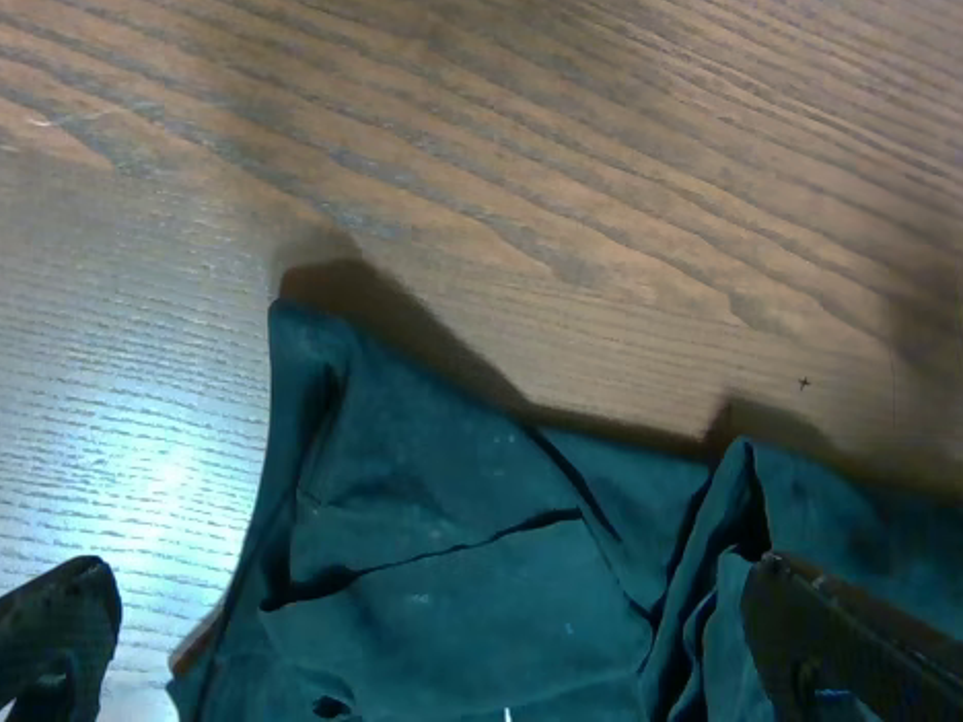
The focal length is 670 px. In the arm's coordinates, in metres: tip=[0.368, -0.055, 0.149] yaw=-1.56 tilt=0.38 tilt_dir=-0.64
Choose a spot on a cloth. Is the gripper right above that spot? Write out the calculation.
Cloth: at (494, 568)
Where the gripper would land: (333, 392)
Error right in the image ~ 0.060 m
Error up in the image ~ -0.071 m
Image right, in the arm's axes = (cos(yaw), sin(yaw)) = (cos(-1.56), sin(-1.56)) = (0.011, -1.000)
Image up, in the arm's axes = (-sin(yaw), cos(yaw)) = (1.000, 0.011)
Move = error right * image right + error up * image up = 0.060 * (0.011, -1.000) + (-0.071) * (1.000, 0.011) = (-0.070, -0.061) m
New position = tip + move = (0.368, -0.055) + (-0.070, -0.061) = (0.298, -0.116) m
Length of the move = sqrt((-0.070)**2 + (-0.061)**2) = 0.093 m
Lined up (within 0.02 m)? 0.093 >= 0.02, so no
